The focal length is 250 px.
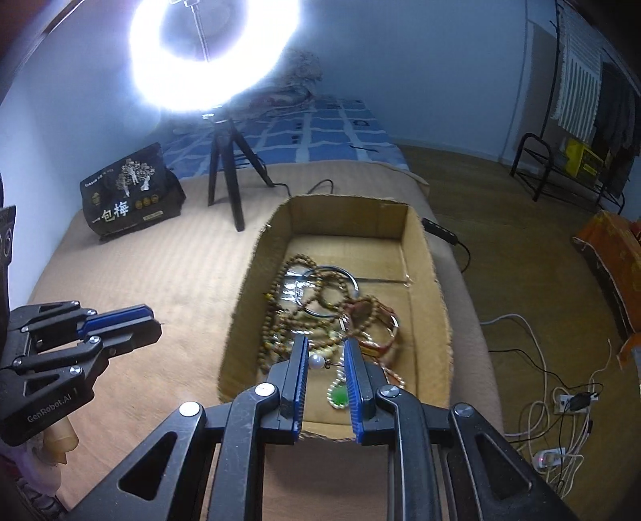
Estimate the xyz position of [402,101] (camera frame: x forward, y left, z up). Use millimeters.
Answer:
(1237, -523, 1146)

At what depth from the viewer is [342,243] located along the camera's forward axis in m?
0.331

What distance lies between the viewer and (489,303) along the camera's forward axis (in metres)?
0.651

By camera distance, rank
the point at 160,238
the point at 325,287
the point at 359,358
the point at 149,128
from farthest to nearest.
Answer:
the point at 149,128, the point at 160,238, the point at 325,287, the point at 359,358

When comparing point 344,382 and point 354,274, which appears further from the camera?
point 354,274

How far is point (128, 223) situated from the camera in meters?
0.383

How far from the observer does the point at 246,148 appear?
1.202 feet

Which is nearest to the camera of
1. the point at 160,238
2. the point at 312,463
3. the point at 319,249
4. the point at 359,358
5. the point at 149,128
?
the point at 359,358

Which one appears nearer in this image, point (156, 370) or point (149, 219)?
point (156, 370)

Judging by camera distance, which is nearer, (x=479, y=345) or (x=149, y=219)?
(x=479, y=345)

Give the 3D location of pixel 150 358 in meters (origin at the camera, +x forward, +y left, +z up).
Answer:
(0.233, 0.208, -0.097)

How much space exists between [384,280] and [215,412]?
247mm

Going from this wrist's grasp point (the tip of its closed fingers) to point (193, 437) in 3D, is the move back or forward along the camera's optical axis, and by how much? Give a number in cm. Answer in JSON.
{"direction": "back", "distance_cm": 7.6}

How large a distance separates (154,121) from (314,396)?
4.249ft

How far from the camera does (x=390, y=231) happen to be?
324 millimetres

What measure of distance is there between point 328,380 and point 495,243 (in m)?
0.973

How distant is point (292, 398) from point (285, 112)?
115.5 centimetres

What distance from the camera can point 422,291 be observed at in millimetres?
242

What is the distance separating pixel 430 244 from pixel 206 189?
463 millimetres

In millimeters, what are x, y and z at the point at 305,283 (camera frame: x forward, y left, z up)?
(291, 20, -6)

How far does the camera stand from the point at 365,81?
3.799 ft

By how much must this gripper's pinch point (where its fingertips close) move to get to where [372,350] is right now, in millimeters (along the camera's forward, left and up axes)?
(85, -45, -29)

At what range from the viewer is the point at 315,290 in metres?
0.270

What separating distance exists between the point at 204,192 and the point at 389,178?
0.393 meters

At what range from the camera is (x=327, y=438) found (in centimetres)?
13.6

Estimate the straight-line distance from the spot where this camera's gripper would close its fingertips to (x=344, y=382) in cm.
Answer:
10.3

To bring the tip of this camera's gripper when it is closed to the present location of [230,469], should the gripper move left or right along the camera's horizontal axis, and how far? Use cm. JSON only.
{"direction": "left", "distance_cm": 2.4}
